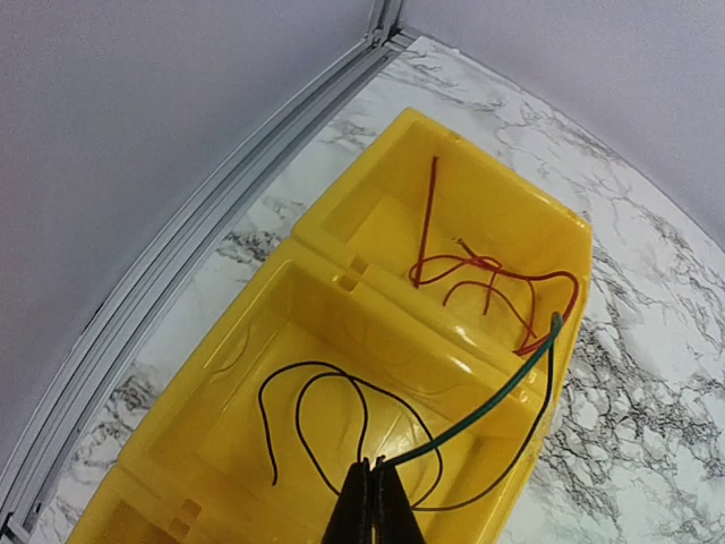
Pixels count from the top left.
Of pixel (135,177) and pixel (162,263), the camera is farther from pixel (162,263).
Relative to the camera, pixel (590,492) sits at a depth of 22.1 centimetres.
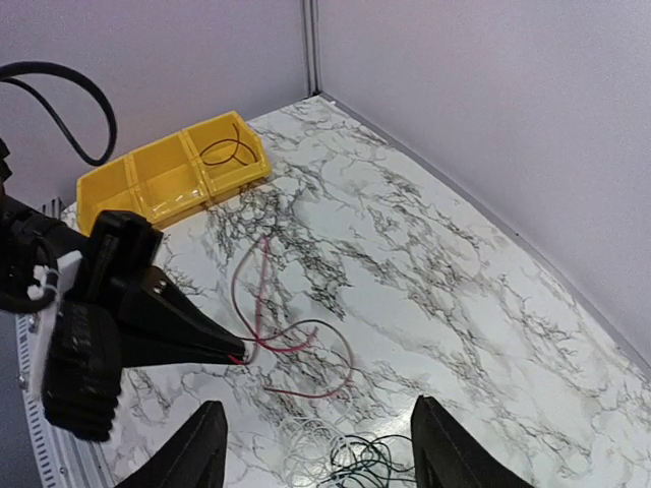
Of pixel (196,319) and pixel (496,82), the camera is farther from pixel (496,82).
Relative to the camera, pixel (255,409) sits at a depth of 39.2 centimetres.
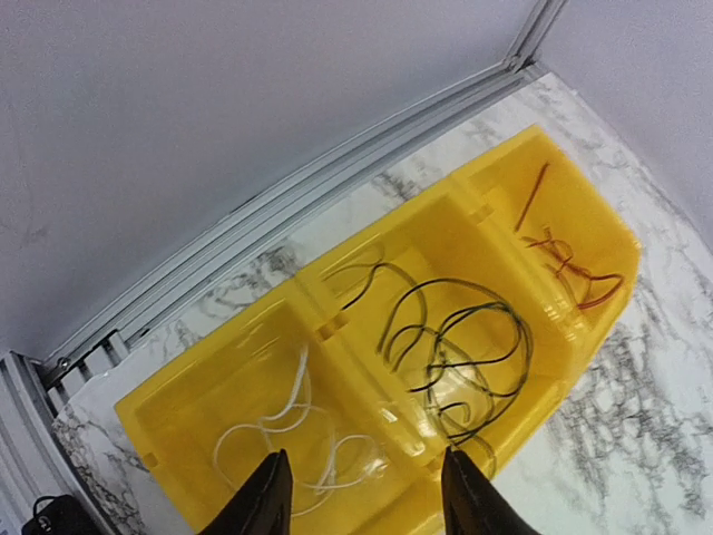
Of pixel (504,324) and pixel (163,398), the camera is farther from pixel (504,324).
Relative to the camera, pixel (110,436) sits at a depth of 21.3 centimetres.
